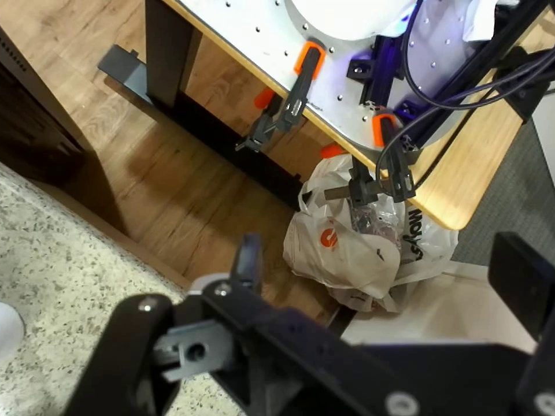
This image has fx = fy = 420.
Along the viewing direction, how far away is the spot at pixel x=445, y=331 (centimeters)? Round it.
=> 95 centimeters
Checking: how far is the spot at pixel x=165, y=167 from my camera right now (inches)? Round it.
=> 47 inches
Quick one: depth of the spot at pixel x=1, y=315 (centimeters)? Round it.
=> 34 centimeters
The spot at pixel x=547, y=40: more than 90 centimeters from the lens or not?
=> no
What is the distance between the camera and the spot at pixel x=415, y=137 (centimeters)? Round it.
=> 50 centimeters
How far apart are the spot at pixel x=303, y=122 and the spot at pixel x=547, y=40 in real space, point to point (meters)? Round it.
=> 0.77 meters
